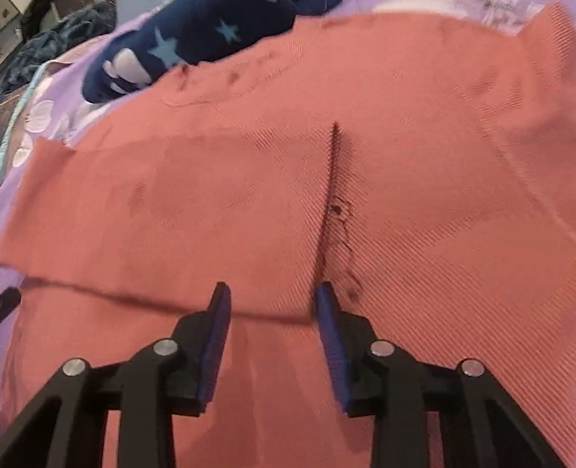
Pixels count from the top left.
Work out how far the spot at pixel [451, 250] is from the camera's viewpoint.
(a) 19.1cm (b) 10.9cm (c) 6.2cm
(b)
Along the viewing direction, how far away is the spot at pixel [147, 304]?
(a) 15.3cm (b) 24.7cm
(a)
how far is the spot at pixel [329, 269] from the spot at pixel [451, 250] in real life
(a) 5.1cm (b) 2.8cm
(a)
